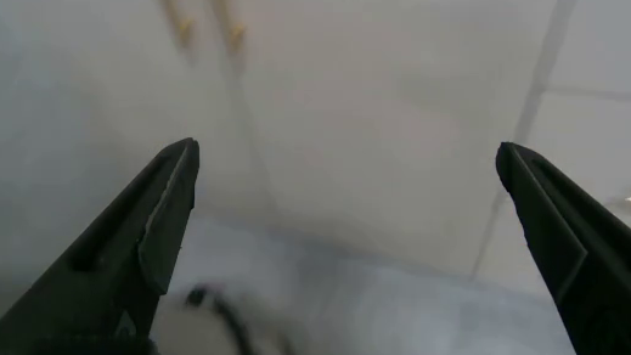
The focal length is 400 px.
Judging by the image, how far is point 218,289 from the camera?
0.92m

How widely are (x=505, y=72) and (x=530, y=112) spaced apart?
58 mm

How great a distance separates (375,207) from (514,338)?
365 mm

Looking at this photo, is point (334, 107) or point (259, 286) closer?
point (334, 107)

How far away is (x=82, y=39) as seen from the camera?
0.61 meters

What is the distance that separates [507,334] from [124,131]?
81.7 centimetres

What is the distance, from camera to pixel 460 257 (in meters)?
0.66

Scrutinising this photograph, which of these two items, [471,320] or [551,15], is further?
[471,320]

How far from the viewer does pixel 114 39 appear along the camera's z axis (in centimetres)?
59.0

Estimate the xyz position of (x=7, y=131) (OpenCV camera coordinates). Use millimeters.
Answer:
(-552, -82, 717)

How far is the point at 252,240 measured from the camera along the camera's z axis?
0.97 m

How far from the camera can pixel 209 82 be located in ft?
1.92

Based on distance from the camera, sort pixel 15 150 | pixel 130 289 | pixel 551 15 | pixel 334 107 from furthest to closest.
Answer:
pixel 15 150, pixel 334 107, pixel 551 15, pixel 130 289

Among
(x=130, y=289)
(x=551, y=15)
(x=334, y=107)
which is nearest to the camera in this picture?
(x=130, y=289)

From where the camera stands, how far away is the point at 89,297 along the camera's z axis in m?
0.08

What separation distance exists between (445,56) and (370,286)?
553 millimetres

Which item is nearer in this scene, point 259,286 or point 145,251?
point 145,251

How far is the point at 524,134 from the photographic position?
44.4 cm

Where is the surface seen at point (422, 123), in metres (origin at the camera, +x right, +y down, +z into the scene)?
(0.132, -0.067, 0.487)

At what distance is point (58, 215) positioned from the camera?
2.791 ft

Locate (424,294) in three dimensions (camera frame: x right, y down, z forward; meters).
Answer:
(0.218, 0.233, 0.798)

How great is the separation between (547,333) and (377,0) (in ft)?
2.17

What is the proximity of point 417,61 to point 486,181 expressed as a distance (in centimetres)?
19.3
